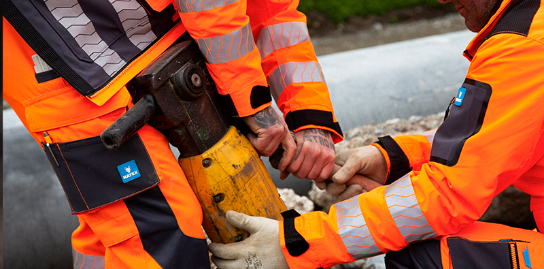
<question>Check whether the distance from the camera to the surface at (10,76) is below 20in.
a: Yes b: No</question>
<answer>b</answer>
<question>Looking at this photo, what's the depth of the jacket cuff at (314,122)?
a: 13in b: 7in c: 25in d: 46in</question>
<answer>d</answer>
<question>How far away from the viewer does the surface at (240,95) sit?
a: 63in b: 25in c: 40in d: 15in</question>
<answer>c</answer>
